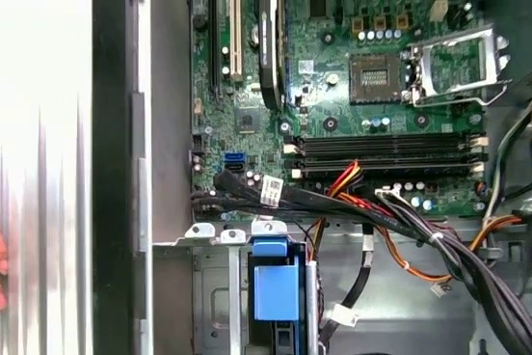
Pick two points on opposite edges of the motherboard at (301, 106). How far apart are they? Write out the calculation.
Physical span ~ 24.2 cm
Opposite edges: (193, 106), (483, 108)
Span in the image = sqrt((483 - 193)**2 + (108 - 106)**2) = 290 px
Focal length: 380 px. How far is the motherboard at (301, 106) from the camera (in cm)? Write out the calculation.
Distance from the camera = focal length * physical span / span in the image = 380 * 24.2 / 290 = 31.7 cm
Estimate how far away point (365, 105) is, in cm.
32.1
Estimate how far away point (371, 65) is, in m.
0.320
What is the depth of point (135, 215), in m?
0.179
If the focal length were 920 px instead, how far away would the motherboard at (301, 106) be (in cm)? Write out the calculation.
Distance from the camera = focal length * physical span / span in the image = 920 * 24.2 / 290 = 76.8 cm
